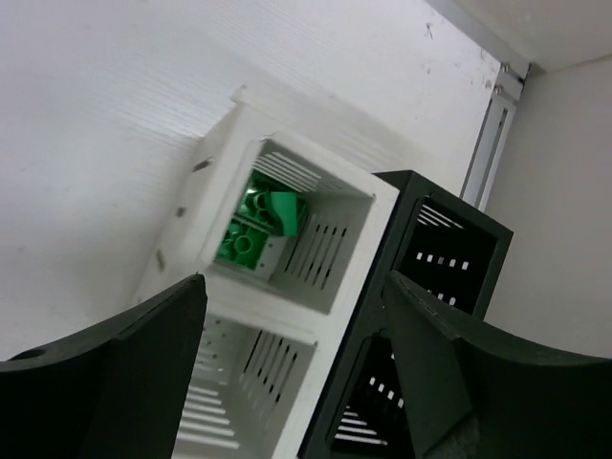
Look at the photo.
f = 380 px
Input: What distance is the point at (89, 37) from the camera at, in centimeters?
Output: Roughly 26.6 cm from the viewpoint.
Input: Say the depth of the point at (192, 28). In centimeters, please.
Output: 29.4 cm from the camera.
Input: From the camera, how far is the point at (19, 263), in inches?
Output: About 10.2 in from the camera.
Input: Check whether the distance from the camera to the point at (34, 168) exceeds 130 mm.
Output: yes
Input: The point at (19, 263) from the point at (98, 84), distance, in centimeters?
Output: Best guess: 13.8 cm.
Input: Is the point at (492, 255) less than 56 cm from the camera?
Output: yes
